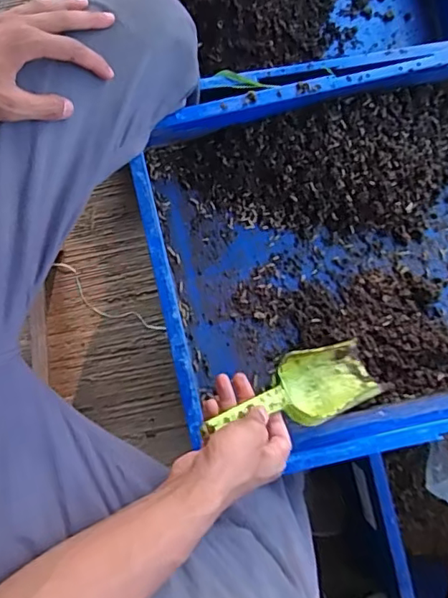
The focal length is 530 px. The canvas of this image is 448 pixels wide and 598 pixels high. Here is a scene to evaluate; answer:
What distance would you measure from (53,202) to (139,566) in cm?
27.2

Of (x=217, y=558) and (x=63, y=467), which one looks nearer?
(x=63, y=467)

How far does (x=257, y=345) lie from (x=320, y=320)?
0.308ft

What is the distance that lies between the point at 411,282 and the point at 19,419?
0.595 metres

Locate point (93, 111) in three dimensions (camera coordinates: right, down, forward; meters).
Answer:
(-0.114, -0.166, 0.435)

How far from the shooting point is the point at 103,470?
477 millimetres

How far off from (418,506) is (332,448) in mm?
386

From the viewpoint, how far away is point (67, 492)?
0.446 m

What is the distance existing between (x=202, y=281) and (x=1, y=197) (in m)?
0.426

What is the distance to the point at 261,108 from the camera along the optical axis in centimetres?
68.9

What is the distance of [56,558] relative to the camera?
0.402 metres

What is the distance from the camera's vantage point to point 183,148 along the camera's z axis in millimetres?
763

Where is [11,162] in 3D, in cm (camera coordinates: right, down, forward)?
(-17.1, -11.0, 39.6)

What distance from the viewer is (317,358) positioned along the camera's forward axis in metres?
0.678

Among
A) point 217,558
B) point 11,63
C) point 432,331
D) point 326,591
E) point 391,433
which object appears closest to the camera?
point 11,63

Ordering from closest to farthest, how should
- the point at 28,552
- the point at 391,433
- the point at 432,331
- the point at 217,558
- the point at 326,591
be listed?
1. the point at 28,552
2. the point at 217,558
3. the point at 391,433
4. the point at 432,331
5. the point at 326,591

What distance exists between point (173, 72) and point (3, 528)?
16.31 inches

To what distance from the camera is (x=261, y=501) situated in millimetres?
682

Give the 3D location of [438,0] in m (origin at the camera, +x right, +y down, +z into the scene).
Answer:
(0.392, -0.556, 0.974)

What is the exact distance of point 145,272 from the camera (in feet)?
3.140

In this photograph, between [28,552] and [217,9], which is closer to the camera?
[28,552]

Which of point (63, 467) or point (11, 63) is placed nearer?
point (11, 63)

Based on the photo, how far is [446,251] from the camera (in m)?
0.838
